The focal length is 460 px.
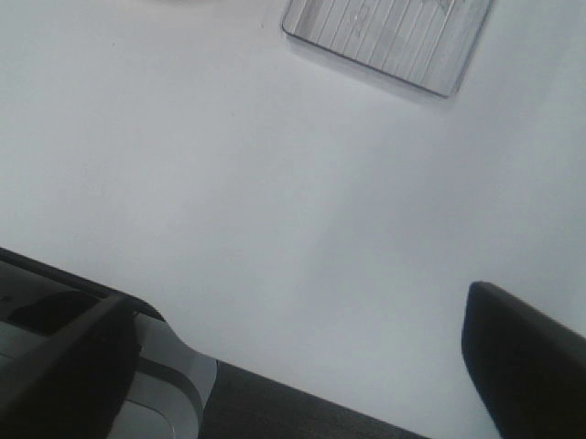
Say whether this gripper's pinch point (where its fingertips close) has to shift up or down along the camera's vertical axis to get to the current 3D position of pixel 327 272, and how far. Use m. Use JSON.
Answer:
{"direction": "down", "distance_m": 0.025}

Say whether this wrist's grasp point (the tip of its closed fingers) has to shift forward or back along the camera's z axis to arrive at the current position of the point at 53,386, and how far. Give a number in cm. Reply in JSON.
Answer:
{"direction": "back", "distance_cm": 3.5}

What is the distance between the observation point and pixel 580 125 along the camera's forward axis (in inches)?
15.15

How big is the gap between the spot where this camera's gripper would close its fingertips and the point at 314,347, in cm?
27.5

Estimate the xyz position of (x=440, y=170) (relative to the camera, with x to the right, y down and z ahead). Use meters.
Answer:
(0.122, -0.027, 0.380)

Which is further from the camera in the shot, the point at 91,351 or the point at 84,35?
the point at 84,35

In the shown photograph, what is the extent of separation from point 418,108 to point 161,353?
0.430m

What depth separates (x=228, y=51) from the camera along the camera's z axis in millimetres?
368

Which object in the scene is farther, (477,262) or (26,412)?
(477,262)

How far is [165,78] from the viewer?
1.200ft

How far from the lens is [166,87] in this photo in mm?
366

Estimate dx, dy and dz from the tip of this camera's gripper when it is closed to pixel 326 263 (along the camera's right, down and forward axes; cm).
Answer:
(2.7, 1.9, 25.7)

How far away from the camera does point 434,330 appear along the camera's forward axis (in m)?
0.384

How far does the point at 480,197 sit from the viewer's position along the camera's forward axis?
1.255 feet

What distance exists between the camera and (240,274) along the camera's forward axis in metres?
0.374

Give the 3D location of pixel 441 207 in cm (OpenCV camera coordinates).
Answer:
(12.3, 0.3, 38.1)

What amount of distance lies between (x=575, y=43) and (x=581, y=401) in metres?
0.394

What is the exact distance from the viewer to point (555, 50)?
38.1 cm

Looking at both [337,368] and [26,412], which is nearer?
[26,412]

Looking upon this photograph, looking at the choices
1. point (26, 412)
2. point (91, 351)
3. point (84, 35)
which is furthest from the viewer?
point (84, 35)

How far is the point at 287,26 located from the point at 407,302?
0.806ft

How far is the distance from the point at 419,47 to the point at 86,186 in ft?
0.952

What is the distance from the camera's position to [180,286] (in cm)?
37.2

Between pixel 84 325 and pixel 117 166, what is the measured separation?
0.289 m

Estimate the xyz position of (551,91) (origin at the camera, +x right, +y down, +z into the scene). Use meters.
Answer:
(0.214, -0.092, 0.382)

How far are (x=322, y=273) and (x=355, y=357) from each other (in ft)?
0.248

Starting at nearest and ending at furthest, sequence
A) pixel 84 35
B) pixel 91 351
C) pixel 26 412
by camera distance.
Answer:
pixel 26 412, pixel 91 351, pixel 84 35
